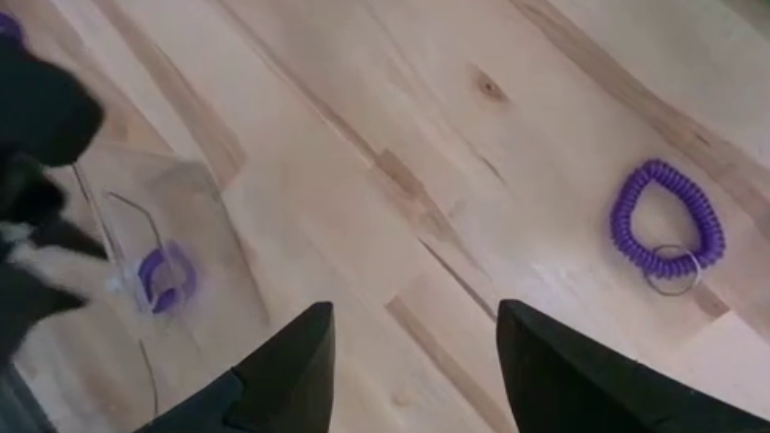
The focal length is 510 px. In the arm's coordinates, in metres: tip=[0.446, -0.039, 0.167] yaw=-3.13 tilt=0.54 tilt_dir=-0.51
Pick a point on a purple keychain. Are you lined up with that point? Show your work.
Purple keychain: at (665, 268)
Where the gripper would land: (552, 249)
Gap right in the image: about 0.051 m
Gap up in the image: about -0.006 m
Image right, in the arm's axes = (cos(yaw), sin(yaw)) = (cos(-3.13), sin(-3.13)) = (-1.000, -0.012)
Image up, in the arm's axes = (-sin(yaw), cos(yaw)) = (0.012, -1.000)
Move = gap right * image right + gap up * image up = 0.051 * (-1.000, -0.012) + (-0.006) * (0.012, -1.000) = (-0.051, 0.005) m
Goal = tip + move = (0.446, -0.039) + (-0.051, 0.005) = (0.395, -0.034) m
Distance to move = sqrt((-0.051)^2 + 0.005^2) = 0.051 m
Lined up (within 0.02 m)? 0.051 >= 0.02, so no
